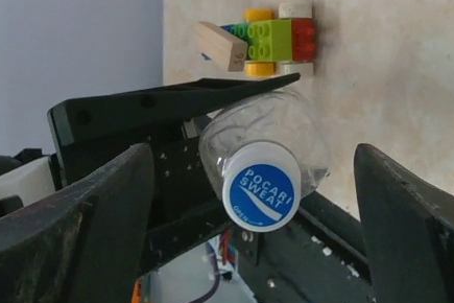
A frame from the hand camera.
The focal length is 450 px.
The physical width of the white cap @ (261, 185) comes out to 1 inch.
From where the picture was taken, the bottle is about 7 inches away.
